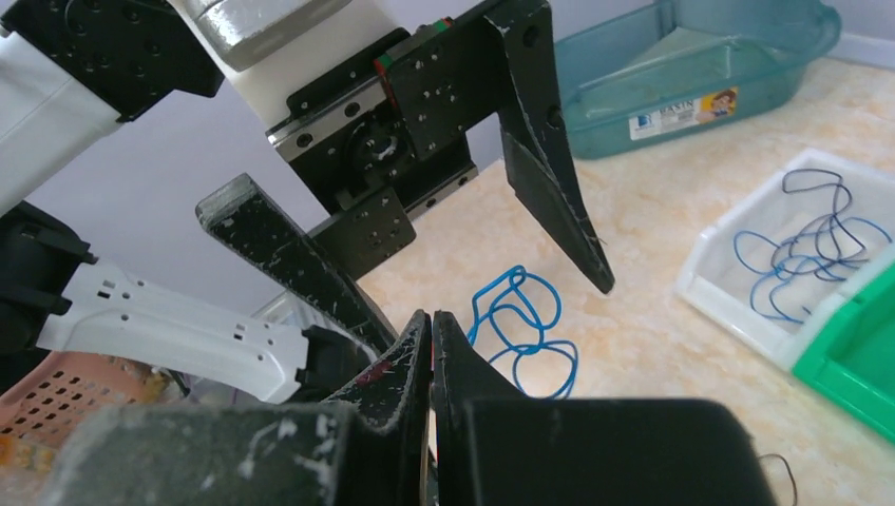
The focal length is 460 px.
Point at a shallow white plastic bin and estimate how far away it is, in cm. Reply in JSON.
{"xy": [716, 281], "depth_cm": 45.8}
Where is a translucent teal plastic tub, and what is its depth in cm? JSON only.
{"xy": [691, 63], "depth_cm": 69.4}
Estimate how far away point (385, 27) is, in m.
0.149
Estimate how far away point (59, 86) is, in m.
0.207
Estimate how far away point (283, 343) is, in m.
0.428
